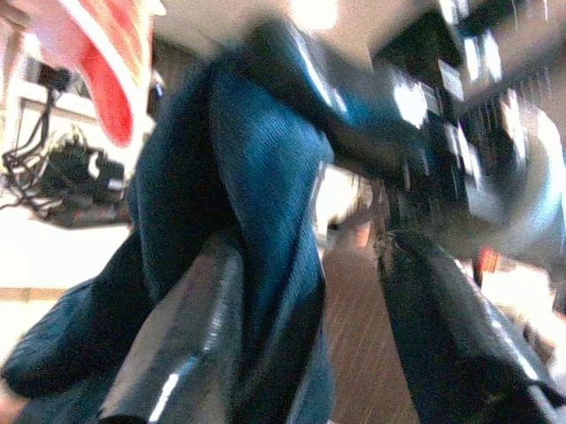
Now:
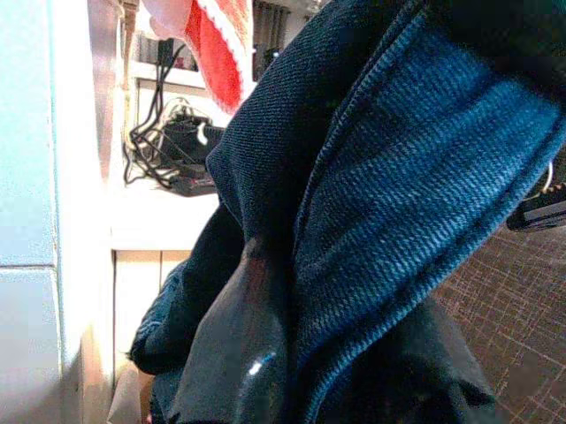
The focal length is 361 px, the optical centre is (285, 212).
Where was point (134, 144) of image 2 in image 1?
[8, 168]
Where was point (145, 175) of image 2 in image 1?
[18, 203]
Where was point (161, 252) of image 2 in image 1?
[28, 290]
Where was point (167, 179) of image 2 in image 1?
[45, 210]
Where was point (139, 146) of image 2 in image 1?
[14, 171]
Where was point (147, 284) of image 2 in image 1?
[4, 327]
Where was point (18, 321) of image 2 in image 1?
out of view
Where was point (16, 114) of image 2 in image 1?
out of view
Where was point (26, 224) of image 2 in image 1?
out of view
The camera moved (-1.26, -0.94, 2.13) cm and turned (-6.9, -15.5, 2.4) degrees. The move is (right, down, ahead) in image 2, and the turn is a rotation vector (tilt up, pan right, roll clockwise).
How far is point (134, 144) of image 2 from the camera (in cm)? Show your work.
Same point in image 1: (8, 168)
Lens distortion: small
Corrected for the turn = (8, 168) rotated by (6.9, 15.5, -2.4) degrees = (134, 141)
Parallax in y = 141 − 144 = -3 px, too small to triangulate
Depth ≈ 64.8 cm
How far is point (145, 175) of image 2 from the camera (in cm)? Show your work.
Same point in image 1: (18, 203)
Lens distortion: small
Corrected for the turn = (18, 203) rotated by (6.9, 15.5, -2.4) degrees = (144, 171)
Parallax in y = 171 − 175 = -4 px, too small to triangulate
Depth ≈ 62.9 cm
